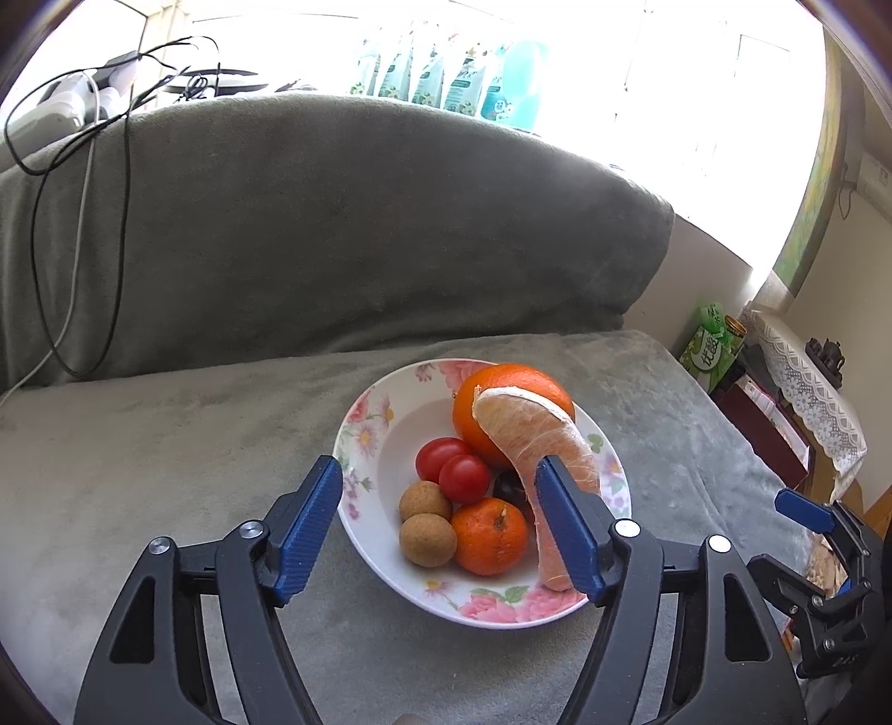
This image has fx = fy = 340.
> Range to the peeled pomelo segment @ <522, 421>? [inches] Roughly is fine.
Roughly 6in.
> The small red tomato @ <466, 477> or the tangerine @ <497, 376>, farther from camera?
My answer is the tangerine.
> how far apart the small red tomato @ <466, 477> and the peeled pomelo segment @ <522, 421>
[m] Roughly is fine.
My estimate is 0.04m.
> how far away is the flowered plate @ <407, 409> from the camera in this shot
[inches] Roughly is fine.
The flowered plate @ <407, 409> sits about 9in away.
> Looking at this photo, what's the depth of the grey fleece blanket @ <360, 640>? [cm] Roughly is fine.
I'd estimate 12cm.
